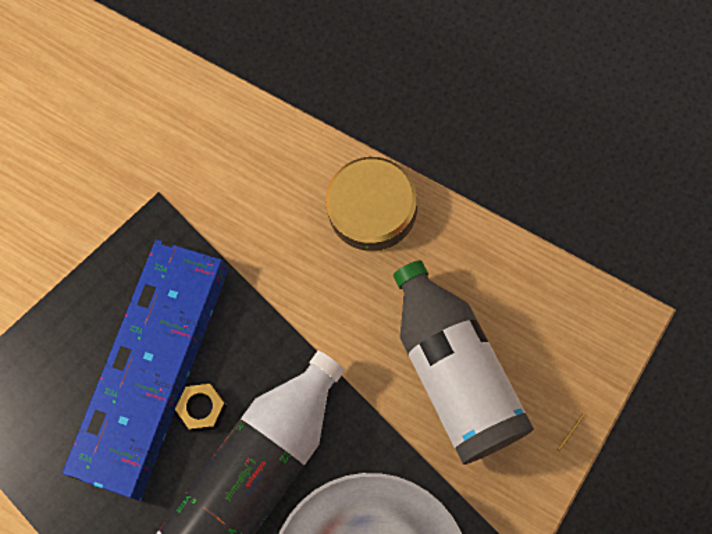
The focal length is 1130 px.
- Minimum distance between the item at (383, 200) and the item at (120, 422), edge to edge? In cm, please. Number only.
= 10.6
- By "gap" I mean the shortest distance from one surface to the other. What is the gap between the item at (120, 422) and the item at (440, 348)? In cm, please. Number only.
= 15.8
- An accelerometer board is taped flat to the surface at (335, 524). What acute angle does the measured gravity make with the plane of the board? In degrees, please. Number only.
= 55
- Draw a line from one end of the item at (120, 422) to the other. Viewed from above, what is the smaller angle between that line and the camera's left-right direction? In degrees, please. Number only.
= 71
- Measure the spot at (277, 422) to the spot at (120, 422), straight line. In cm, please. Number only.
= 14.8
